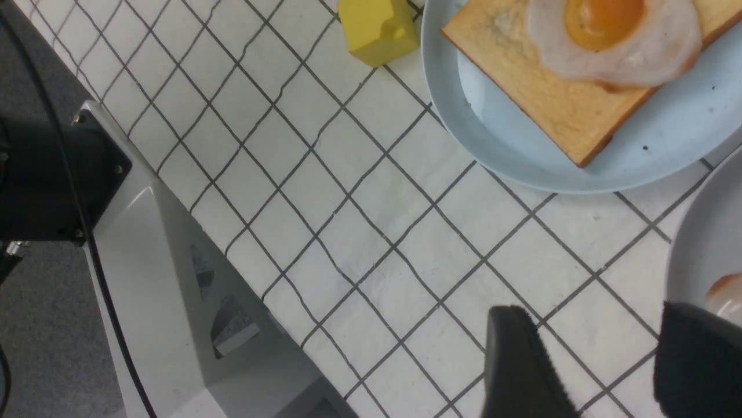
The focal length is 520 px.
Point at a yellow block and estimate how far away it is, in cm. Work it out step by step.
Pixel: (377, 19)
Edges: (345, 37), (411, 19)
Apparent size = sqrt((411 - 345)^2 + (37 - 19)^2) = 68 px
Real size: about 4.4 cm
Distance from the camera = focal length * real size / apparent size = 520 * 4.4 / 68 = 33.6 cm
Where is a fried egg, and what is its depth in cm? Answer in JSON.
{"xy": [619, 42], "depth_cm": 27.4}
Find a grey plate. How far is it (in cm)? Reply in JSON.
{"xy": [707, 244], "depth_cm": 26.8}
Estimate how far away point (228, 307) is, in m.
0.54
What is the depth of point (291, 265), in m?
0.39
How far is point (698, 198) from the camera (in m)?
0.26
